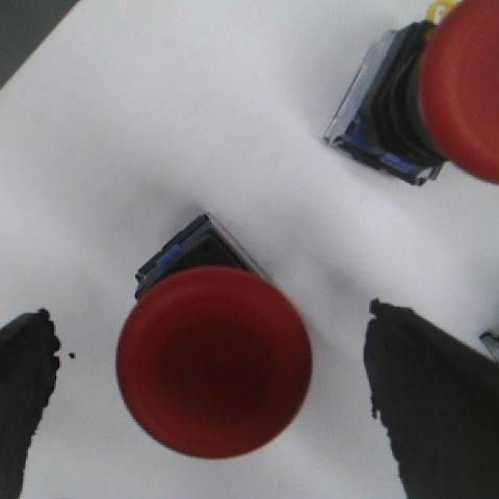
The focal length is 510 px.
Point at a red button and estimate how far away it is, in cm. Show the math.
Position in the image: (214, 356)
Opposite edges: (117, 362), (311, 362)
Span in pixels = 311 - 117 = 194 px
Physical span ≈ 3.8 cm
Depth = focal length × physical span / span in pixels = 510 × 3.8 / 194 = 10.0 cm
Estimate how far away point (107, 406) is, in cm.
17.7
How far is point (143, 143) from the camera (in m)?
0.17
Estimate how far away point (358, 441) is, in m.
0.18
